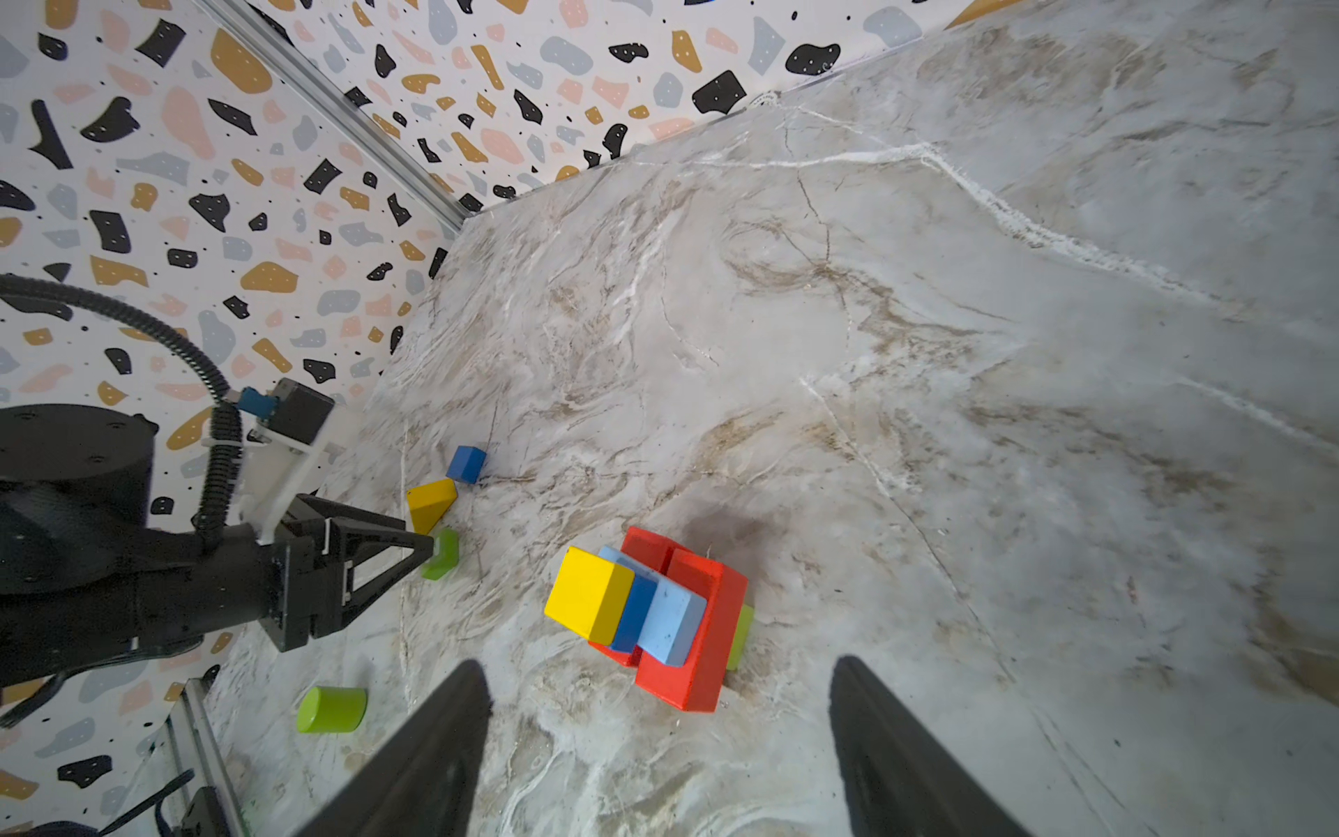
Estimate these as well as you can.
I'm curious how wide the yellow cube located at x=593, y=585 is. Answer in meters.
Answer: From the image, the width of the yellow cube located at x=593, y=585 is estimated at 0.032 meters.
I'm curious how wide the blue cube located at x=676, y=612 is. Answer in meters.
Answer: From the image, the width of the blue cube located at x=676, y=612 is estimated at 0.022 meters.
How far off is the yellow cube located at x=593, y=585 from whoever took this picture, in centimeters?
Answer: Relative to the camera, the yellow cube located at x=593, y=585 sits at a depth of 19.6 centimeters.
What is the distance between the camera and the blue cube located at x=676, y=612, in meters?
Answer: The z-distance from the camera to the blue cube located at x=676, y=612 is 0.202 meters.
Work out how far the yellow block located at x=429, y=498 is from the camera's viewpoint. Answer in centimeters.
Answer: The distance between the lens and the yellow block located at x=429, y=498 is 43.9 centimeters.
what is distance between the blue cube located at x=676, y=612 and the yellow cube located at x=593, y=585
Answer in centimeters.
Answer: Straight-line distance, the blue cube located at x=676, y=612 to the yellow cube located at x=593, y=585: 3.8 centimeters.
